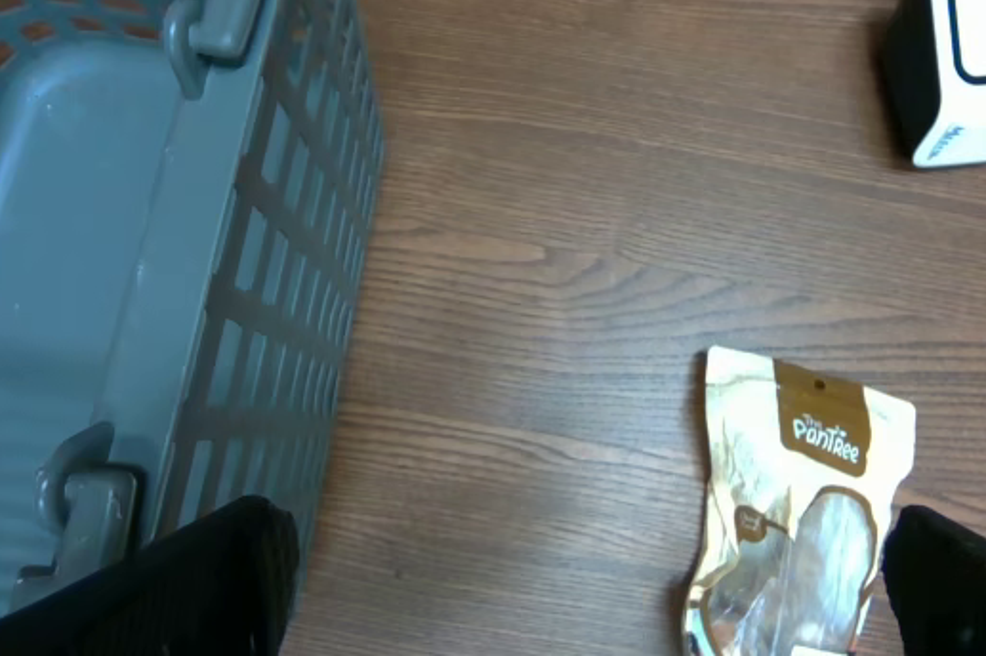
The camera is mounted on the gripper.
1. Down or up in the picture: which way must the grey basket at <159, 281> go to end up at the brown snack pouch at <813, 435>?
down
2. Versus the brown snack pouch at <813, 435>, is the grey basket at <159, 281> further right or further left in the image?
left
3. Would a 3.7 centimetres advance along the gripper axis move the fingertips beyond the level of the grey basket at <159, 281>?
no
